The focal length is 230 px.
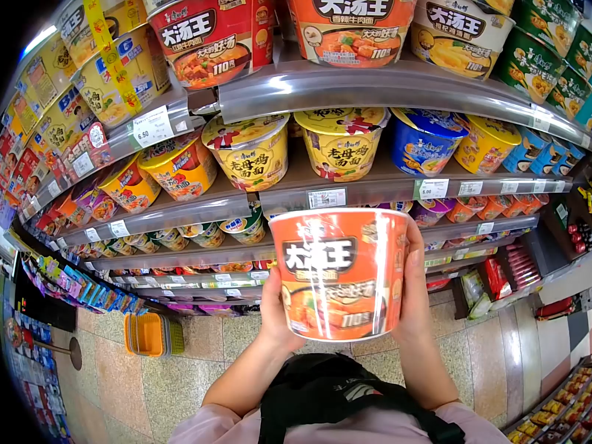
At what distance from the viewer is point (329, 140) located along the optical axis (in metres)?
0.279

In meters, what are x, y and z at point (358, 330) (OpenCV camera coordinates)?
(0.049, 0.089, 0.165)

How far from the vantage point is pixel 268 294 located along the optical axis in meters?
0.216

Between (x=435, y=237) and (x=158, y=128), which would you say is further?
(x=435, y=237)

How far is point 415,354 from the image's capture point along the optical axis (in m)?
0.203

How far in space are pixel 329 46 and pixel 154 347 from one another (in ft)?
6.095

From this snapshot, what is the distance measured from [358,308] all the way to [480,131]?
346 mm

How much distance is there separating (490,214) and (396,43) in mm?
548

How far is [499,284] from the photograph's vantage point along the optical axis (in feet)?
2.679

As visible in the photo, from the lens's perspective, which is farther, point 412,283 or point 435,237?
point 435,237

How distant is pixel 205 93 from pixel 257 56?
0.065m

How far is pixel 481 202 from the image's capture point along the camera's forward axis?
42.1cm

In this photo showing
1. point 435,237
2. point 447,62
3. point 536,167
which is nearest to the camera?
point 447,62

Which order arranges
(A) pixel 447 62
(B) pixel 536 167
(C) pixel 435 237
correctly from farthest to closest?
(C) pixel 435 237 > (B) pixel 536 167 > (A) pixel 447 62

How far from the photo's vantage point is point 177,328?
4.323 feet

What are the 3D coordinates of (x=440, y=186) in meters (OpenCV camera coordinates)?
(0.249, -0.065, 0.337)

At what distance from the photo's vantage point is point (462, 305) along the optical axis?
3.759 feet

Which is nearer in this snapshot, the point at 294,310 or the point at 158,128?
the point at 294,310

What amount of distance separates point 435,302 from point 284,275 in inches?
60.95

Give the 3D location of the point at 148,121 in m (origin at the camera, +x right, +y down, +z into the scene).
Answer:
(-0.175, -0.116, 0.205)

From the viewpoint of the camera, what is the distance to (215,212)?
497 millimetres

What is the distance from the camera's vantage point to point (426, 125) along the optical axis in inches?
10.09

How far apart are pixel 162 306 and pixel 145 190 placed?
117.5cm
